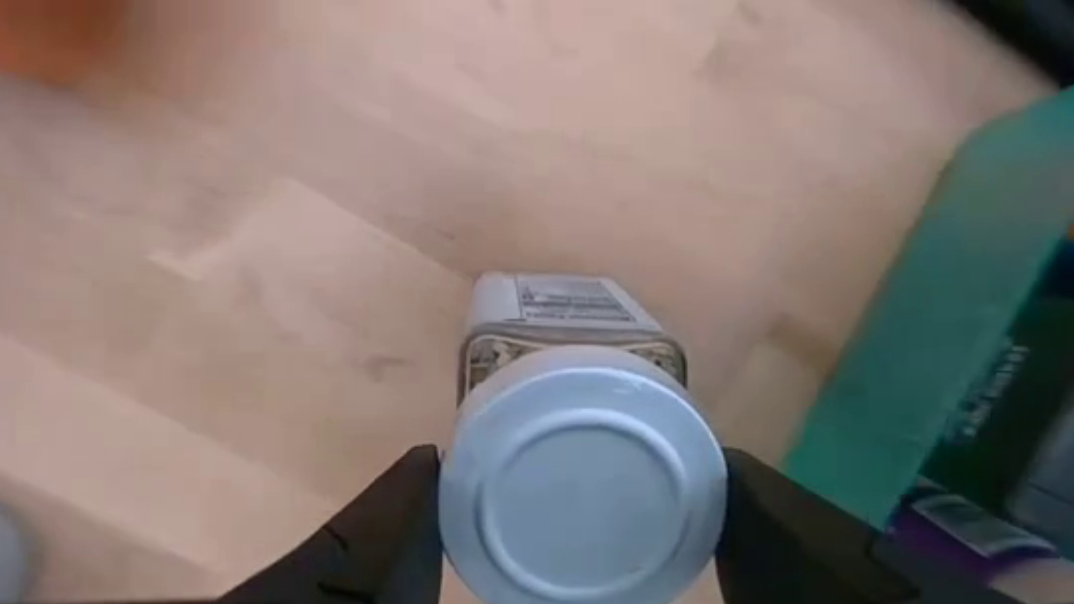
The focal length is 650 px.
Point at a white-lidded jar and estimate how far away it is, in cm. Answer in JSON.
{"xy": [582, 489], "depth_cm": 9.4}
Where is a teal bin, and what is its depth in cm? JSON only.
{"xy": [1029, 162], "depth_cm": 18.2}
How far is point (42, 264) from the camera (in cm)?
20.7
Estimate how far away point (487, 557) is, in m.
0.095
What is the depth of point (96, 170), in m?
0.201
